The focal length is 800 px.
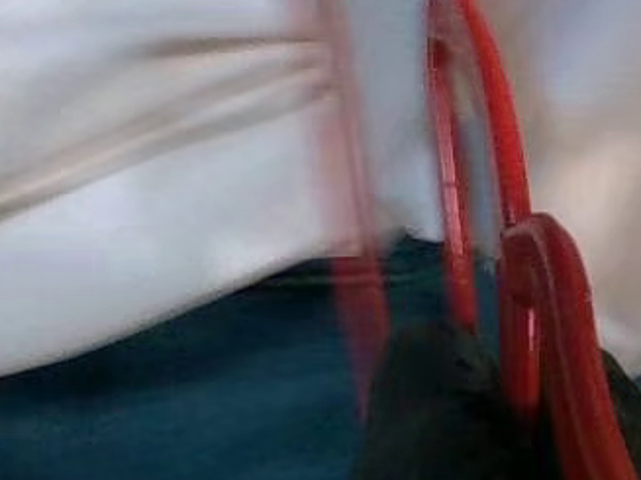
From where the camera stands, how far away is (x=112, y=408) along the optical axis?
211 millimetres

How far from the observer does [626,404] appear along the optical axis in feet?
0.209

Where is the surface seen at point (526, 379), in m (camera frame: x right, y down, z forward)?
(0.019, 0.013, 0.070)

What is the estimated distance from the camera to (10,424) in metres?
0.204

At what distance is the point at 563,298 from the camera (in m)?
0.068

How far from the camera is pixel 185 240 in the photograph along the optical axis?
6.96 inches

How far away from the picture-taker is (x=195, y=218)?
6.98 inches

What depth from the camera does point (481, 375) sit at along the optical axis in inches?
2.84

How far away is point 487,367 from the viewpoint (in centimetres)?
7.4

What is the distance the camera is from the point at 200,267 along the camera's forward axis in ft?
0.580
